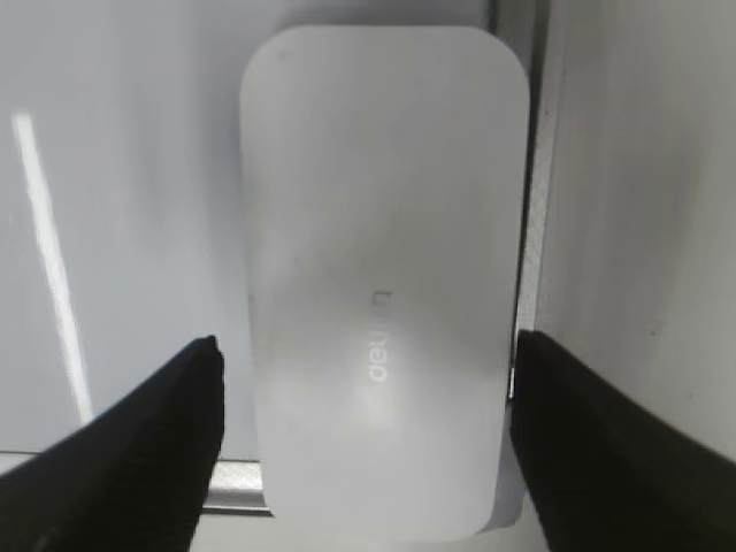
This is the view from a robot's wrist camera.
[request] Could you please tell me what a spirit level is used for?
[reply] A spirit level is used to check whether a surface is perfectly horizontal or vertical.
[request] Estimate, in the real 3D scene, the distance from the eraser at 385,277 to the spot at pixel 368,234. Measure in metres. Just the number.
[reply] 0.011
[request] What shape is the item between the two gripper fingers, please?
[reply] It is a rectangle with rounded corners.
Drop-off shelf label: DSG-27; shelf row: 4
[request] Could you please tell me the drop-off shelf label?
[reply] The drop-off shelf label is DSG-27.
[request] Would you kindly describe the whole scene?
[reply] A pale object with rounded corners and faint lettering sits near the corner of a smooth, light grey panel with metallic edging. Two dark gripper fingers reach in from the lower left and lower right, on either side of it. A streak of reflected light shows on the panel at the left, and a plain, pale surface lies beyond the edging on the right.
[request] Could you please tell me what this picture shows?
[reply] A pale, rounded rectangular object with faint lettering lies on a smooth, light grey surface between two dark gripper fingers.
